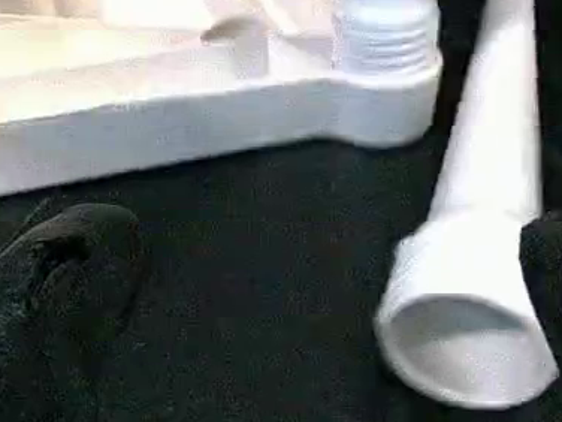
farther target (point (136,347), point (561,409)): Point (136,347).
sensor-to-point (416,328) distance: 18 centimeters.
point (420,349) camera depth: 18 centimeters.
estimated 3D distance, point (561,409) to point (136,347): 14 centimeters.
